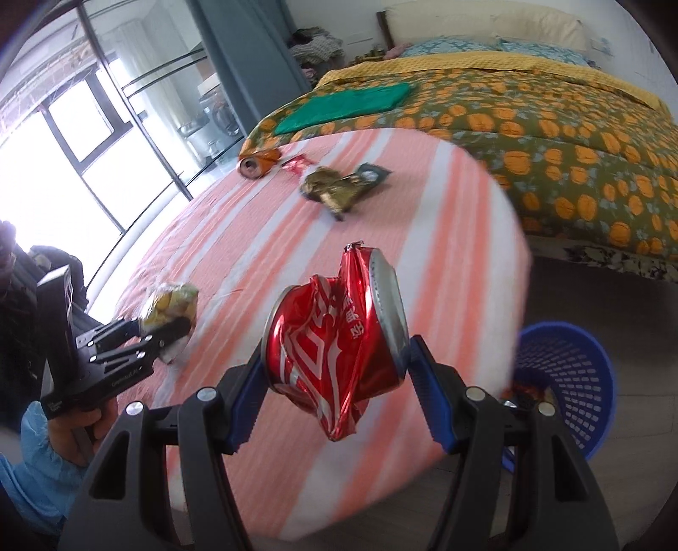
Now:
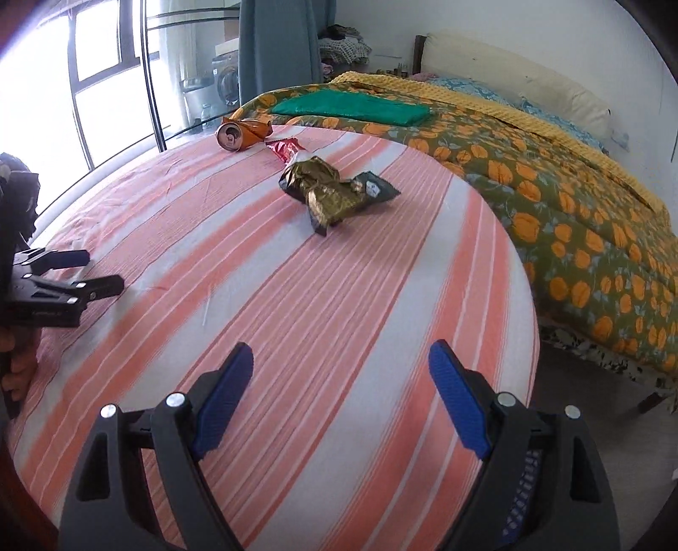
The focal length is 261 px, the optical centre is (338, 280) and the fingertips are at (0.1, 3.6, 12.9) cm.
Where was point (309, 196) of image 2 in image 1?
[323, 197]
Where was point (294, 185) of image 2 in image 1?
[312, 192]
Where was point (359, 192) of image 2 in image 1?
[356, 183]
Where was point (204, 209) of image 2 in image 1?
[252, 229]
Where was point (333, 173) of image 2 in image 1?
[336, 174]
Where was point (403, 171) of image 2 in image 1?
[393, 152]
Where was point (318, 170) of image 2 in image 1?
[325, 176]
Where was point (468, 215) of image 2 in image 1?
[452, 171]
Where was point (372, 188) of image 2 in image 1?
[370, 175]
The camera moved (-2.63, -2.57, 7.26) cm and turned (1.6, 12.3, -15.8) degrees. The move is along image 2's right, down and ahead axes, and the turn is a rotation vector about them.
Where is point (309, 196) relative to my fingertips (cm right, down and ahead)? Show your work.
In image 1: (323, 197)
Lens distortion: too large to triangulate
Depth by eye ≈ 19.7 cm
Right of the camera ≈ -2.3 cm
Down from the camera ≈ -6.6 cm
From the fingertips = (right, down, depth) - fingertips = (-2.3, -6.6, 19.7) - (0.1, 3.6, 12.9) = (-2.4, -10.2, 6.8) cm
Between the fingers? no
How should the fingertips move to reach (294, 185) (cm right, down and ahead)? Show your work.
In image 1: (312, 192)
Lens distortion: too large to triangulate
Depth by eye ≈ 20.4 cm
Right of the camera ≈ -3.6 cm
Down from the camera ≈ -7.8 cm
From the fingertips = (right, down, depth) - fingertips = (-3.6, -7.8, 20.4) - (0.1, 3.6, 12.9) = (-3.7, -11.4, 7.5) cm
Between the fingers? no
